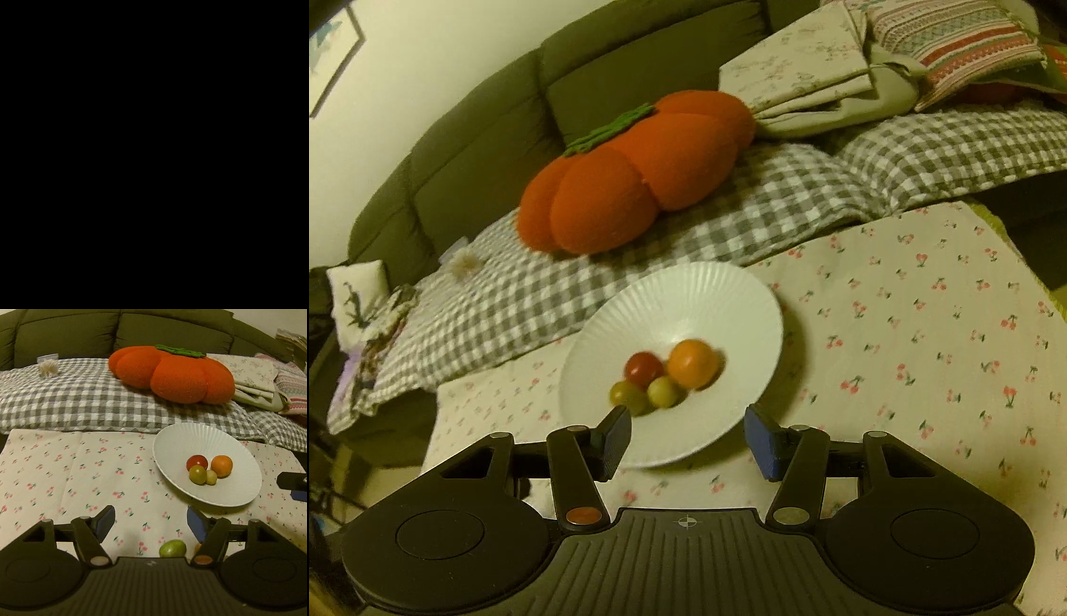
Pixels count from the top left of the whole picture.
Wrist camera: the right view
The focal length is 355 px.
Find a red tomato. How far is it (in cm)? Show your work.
Pixel: (645, 368)
Edges: (629, 381), (657, 357)
Span in the image = sqrt((657 - 629)^2 + (381 - 357)^2) = 37 px
Real span ≈ 3.2 cm
Depth = focal length * real span / span in the image = 355 * 3.2 / 37 = 30.7 cm
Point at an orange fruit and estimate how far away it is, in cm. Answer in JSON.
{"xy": [693, 364], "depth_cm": 28.1}
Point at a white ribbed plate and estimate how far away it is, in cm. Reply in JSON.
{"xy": [712, 294], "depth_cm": 33.3}
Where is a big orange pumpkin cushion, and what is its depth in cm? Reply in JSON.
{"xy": [635, 171], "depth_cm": 35.0}
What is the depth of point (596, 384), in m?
0.324
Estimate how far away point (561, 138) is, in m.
0.786
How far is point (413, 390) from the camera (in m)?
0.527
